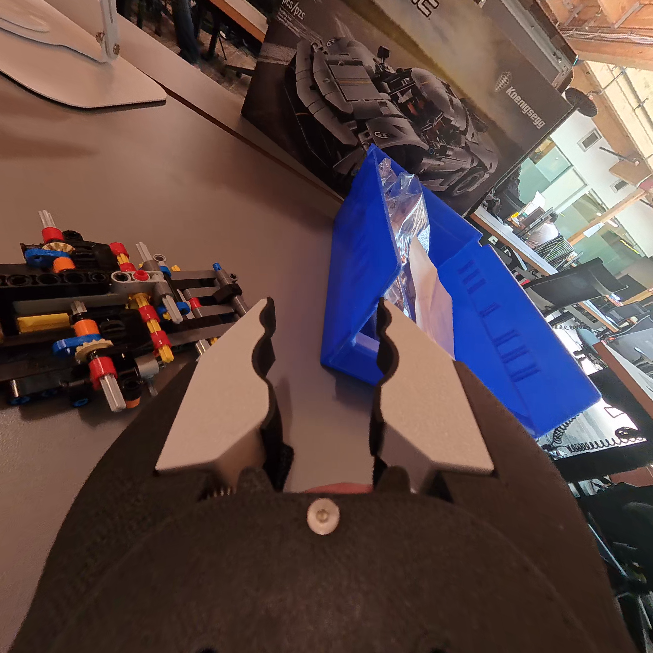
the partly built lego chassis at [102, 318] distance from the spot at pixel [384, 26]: 18.2 in
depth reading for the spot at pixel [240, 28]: 47.3 in
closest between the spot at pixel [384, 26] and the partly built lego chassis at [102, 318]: The partly built lego chassis at [102, 318]
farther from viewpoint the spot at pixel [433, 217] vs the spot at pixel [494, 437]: The spot at pixel [433, 217]
